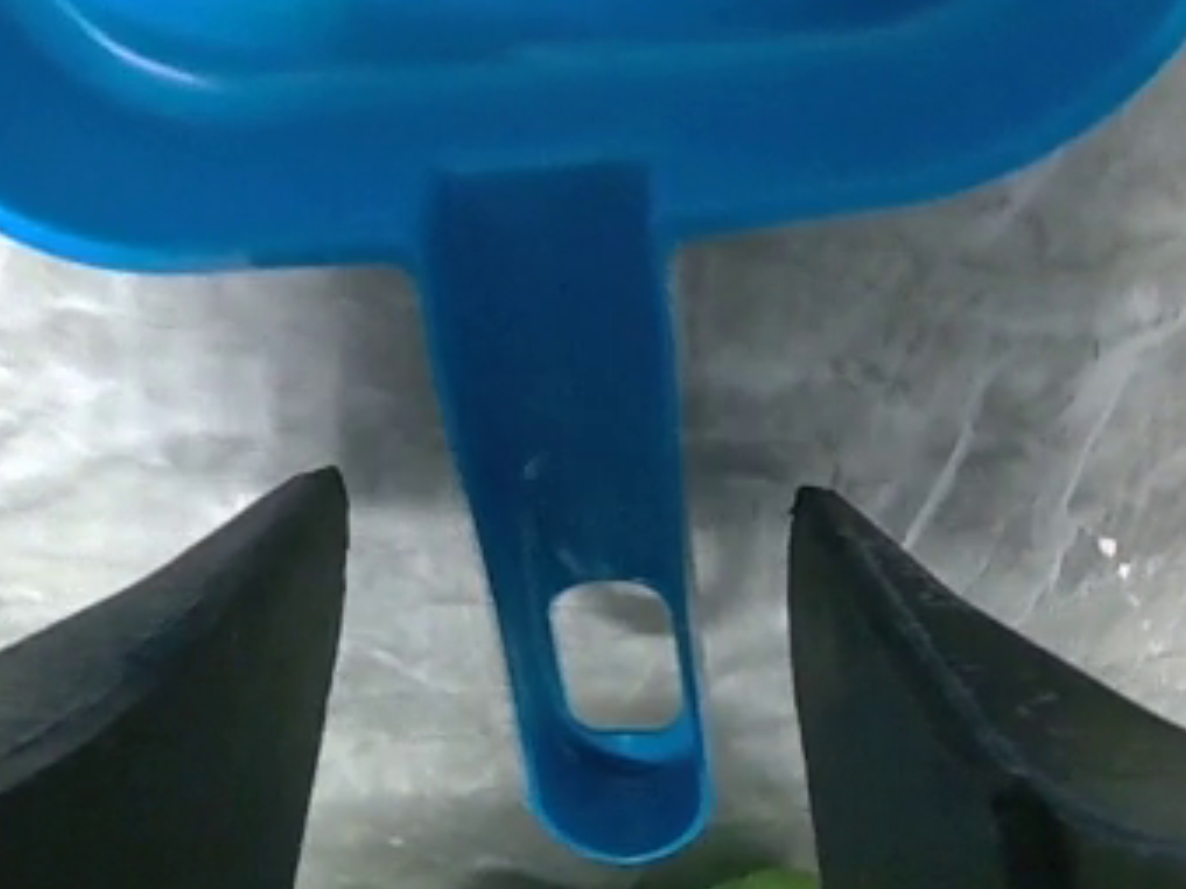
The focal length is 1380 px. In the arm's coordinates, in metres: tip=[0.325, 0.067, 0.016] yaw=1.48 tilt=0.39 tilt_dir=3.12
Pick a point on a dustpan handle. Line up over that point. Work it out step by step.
Dustpan handle: pixel (568, 432)
Spot straight below the gripper: (567, 511)
Error right in the image ≈ 0.002 m
Error up in the image ≈ 0.022 m
Image right, in the arm's axes = (cos(yaw), sin(yaw)) = (cos(1.48), sin(1.48)) = (0.091, 0.996)
Image up, in the arm's axes = (-sin(yaw), cos(yaw)) = (-0.996, 0.091)
Move = error right × image right + error up × image up = 0.002 × (0.091, 0.996) + 0.022 × (-0.996, 0.091) = (-0.022, 0.004) m
Goal = tip + move = (0.325, 0.067) + (-0.022, 0.004) = (0.303, 0.071) m
Distance to move = √((-0.022)² + 0.004²) = 0.022 m
Already lined up (within 0.02 m)? 0.022 ≥ 0.02, so no
